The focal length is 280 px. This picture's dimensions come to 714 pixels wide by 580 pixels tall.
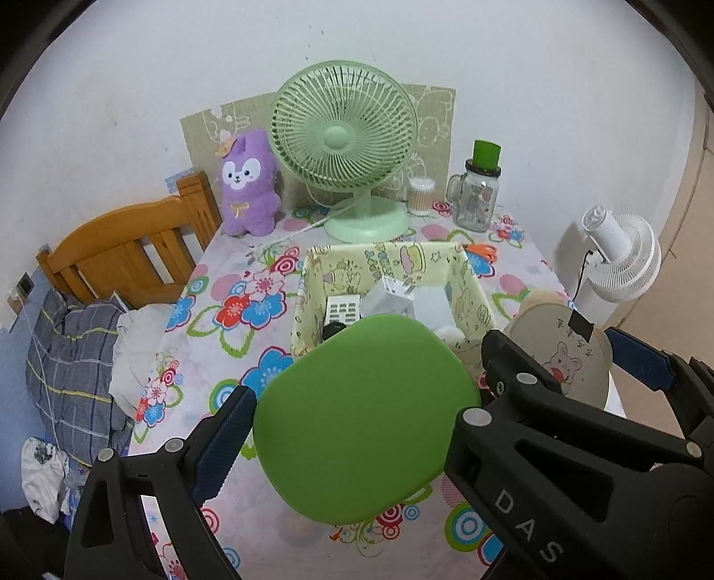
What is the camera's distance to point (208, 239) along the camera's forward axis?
0.602m

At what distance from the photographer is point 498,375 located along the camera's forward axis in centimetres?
8.6

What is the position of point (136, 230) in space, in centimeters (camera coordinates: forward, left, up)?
(54.7, 62.2, 22.6)

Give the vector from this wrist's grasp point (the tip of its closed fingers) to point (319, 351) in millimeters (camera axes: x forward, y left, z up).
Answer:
(-17, 17, 18)

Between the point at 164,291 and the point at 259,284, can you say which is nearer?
the point at 259,284

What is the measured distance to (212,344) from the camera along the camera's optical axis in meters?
0.358

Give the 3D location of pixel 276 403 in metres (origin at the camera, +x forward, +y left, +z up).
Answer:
(0.105, 0.034, -0.038)

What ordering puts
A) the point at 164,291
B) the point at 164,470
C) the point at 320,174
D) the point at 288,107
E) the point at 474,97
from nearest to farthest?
1. the point at 164,470
2. the point at 288,107
3. the point at 320,174
4. the point at 474,97
5. the point at 164,291

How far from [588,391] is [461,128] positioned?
1.952 ft

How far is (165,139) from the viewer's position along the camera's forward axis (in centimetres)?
41.9

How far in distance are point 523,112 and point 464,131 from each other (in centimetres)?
16.8

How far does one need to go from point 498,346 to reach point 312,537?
25.3 centimetres

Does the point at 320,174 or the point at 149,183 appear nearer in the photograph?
the point at 320,174

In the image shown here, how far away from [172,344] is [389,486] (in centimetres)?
41.0

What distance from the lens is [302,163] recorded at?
358 mm

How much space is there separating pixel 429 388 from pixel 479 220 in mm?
491

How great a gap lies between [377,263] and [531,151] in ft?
1.808

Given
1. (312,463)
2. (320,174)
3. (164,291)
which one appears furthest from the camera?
(164,291)

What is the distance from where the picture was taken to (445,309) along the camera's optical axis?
1.108 feet

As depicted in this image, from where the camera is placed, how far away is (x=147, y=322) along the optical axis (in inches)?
18.29

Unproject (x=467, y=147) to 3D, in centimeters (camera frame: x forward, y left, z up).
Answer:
(51.2, -24.6, 37.6)

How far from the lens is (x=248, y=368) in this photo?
0.333m

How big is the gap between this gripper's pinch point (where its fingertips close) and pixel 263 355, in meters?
0.251

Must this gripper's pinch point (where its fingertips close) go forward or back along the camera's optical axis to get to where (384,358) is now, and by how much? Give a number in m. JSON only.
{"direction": "back", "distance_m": 0.022}

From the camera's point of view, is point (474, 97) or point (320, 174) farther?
point (474, 97)

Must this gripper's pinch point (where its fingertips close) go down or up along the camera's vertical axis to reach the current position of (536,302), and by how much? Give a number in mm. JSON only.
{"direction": "up", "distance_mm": 40}

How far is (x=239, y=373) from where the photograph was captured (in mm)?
328
